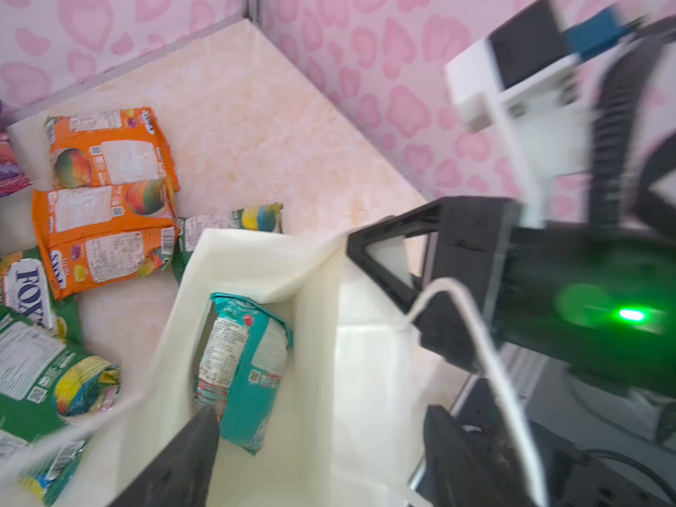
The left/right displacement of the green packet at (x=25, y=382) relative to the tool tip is 29.5 cm left.
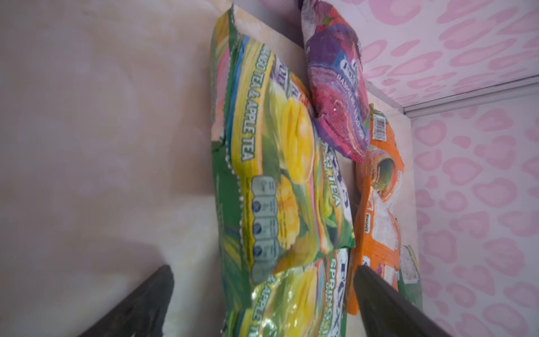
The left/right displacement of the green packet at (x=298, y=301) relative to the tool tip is 2.3 cm right.
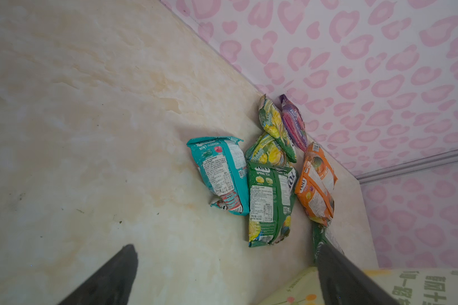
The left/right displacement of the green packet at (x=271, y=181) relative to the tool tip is 8.8 cm right.
